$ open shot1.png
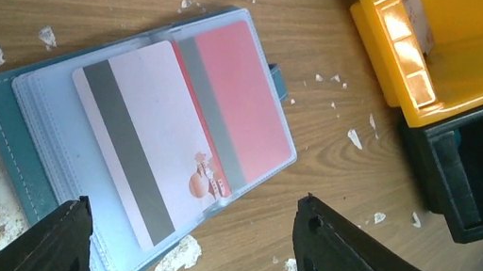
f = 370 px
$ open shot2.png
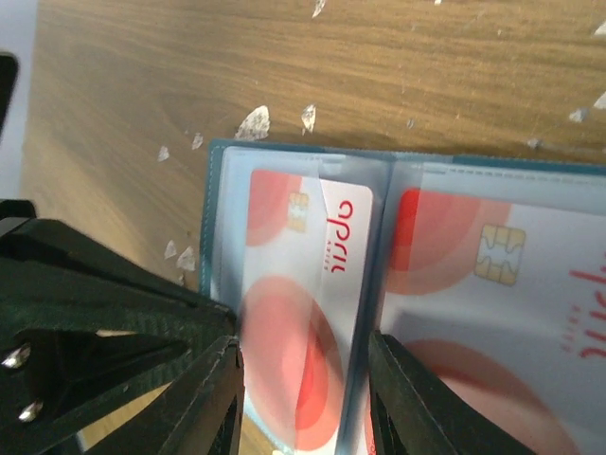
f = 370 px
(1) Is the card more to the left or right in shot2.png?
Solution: right
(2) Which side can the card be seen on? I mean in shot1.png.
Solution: left
